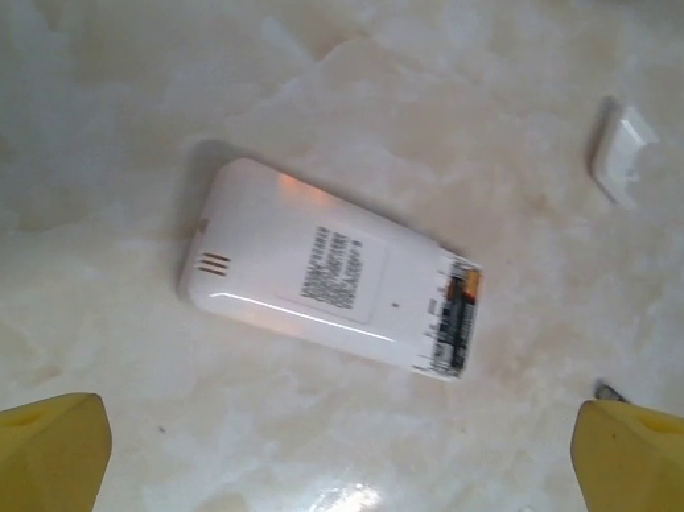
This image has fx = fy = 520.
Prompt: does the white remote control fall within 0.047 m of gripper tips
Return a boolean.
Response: false

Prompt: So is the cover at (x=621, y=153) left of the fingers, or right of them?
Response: Hmm, right.

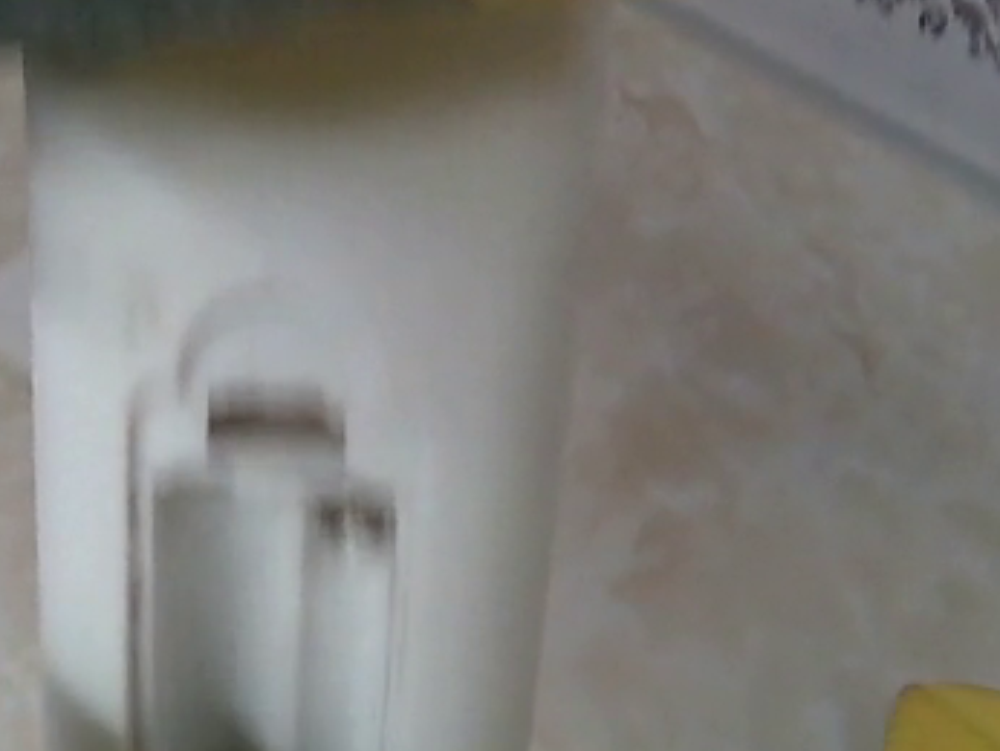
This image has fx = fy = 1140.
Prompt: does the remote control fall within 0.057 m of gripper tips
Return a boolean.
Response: true

